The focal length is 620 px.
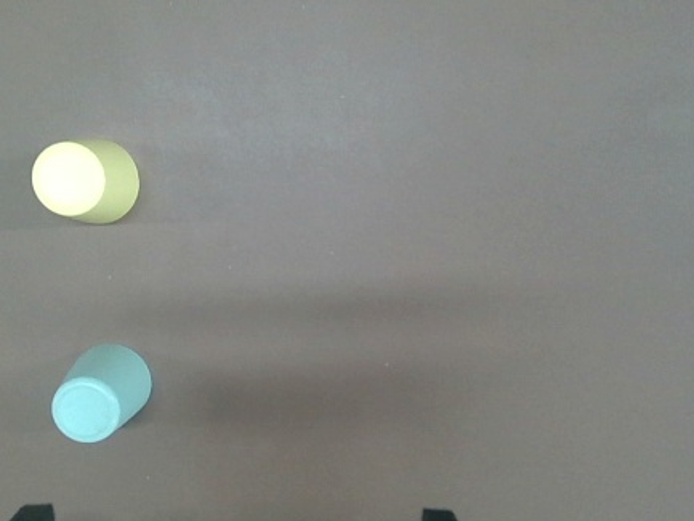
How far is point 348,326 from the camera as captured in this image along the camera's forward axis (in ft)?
1.92

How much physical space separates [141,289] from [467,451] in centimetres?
34.9

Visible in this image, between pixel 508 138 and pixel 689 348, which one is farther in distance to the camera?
pixel 689 348

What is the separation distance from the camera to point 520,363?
1.990 feet

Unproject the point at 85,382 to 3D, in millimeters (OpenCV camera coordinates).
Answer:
(-208, 97, 472)

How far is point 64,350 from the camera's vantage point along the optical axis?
1.820ft

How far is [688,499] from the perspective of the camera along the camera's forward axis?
2.102 feet

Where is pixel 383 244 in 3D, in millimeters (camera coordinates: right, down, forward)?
(33, -14, 580)

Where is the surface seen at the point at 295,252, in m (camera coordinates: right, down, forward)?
(-0.048, -0.007, 0.571)

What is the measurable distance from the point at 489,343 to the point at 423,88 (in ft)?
0.80

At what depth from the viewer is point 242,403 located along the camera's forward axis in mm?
579

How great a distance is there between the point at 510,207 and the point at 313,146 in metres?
0.19

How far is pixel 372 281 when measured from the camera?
0.58 metres

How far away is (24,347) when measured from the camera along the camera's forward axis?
550 mm

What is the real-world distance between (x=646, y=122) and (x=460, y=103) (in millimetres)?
172

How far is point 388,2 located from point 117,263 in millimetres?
335

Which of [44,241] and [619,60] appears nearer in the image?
[44,241]

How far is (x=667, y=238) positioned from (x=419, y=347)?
253mm

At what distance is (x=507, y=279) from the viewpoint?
59.7 centimetres

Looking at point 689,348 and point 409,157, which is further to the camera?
point 689,348

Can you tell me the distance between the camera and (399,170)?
57.6 centimetres
